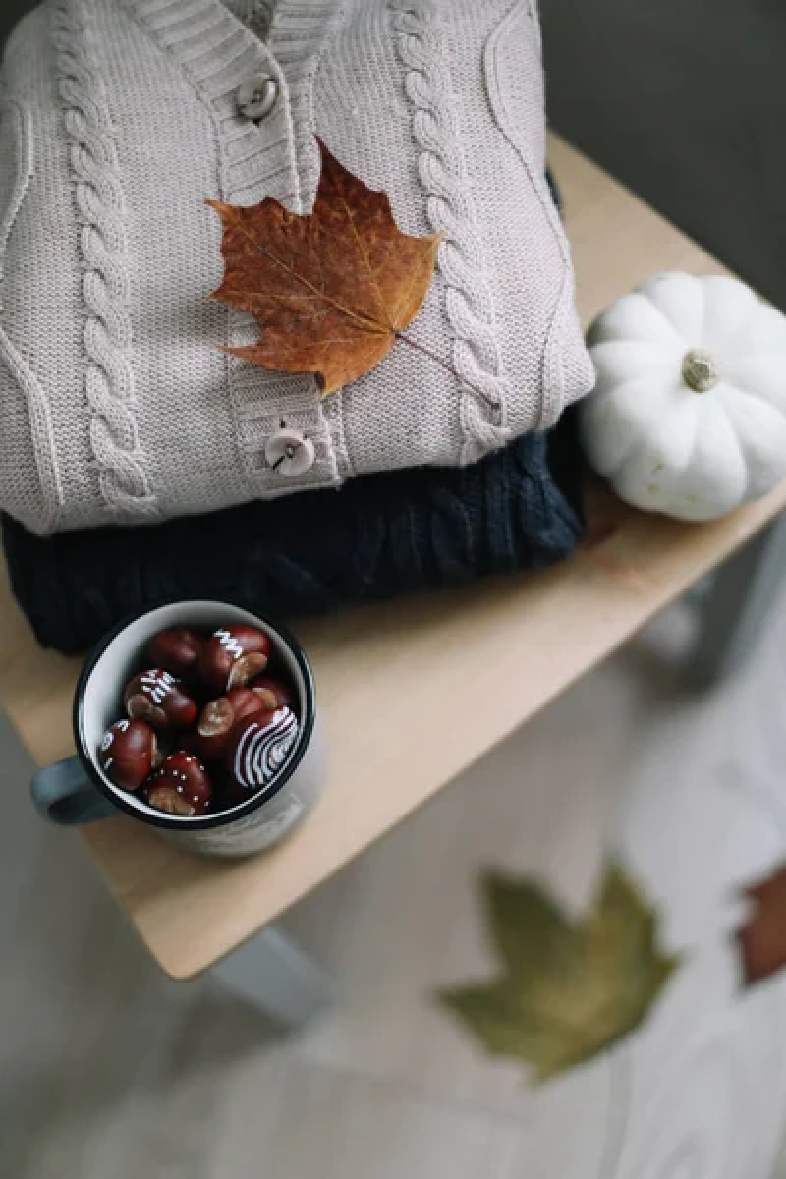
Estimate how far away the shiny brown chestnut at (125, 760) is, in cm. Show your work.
Opposite edges: (128, 719), (129, 792)
True span ≈ 3.3 cm
Span in the image = √((129 − 128)² + (792 − 719)²) = 73 px
Focal length ≈ 1080 px
Depth = focal length × true span ÷ span in the image = 1080 × 3.3 ÷ 73 = 48.8 cm
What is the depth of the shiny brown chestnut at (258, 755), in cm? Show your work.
Opposite edges: (286, 706), (239, 788)
True span ≈ 4.3 cm
Span in the image = √((286 − 239)² + (788 − 706)²) = 95 px
Depth = focal length × true span ÷ span in the image = 1080 × 4.3 ÷ 95 = 48.9 cm
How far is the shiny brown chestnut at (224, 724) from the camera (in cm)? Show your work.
Opposite edges: (258, 692), (199, 752)
True span ≈ 3.9 cm
Span in the image = √((258 − 199)² + (752 − 692)²) = 84 px
Depth = focal length × true span ÷ span in the image = 1080 × 3.9 ÷ 84 = 50.1 cm
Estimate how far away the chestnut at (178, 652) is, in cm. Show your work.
Opposite edges: (145, 651), (201, 651)
True span ≈ 2.6 cm
Span in the image = 201 − 145 = 56 px
Depth = focal length × true span ÷ span in the image = 1080 × 2.6 ÷ 56 = 50.1 cm
